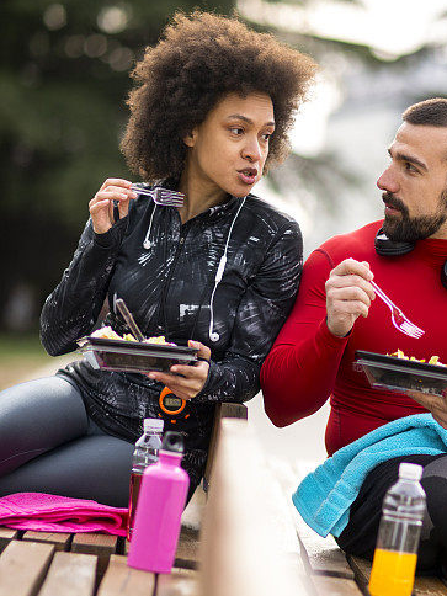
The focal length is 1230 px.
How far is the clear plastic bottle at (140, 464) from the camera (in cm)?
376.4
